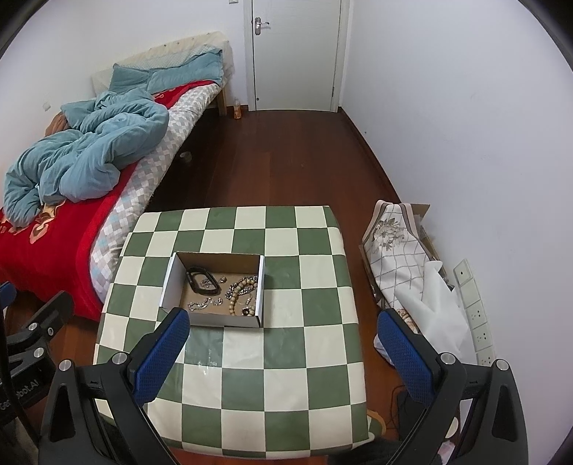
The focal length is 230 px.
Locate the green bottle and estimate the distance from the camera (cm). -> There isn't a green bottle in this view.
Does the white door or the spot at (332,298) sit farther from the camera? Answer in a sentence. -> It would be the white door.
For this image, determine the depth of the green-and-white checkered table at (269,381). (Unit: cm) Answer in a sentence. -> That's 33.2 centimeters.
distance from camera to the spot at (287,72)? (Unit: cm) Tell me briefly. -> 181.9 centimeters or so.
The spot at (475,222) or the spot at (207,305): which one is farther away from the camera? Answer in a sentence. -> The more distant is the spot at (475,222).
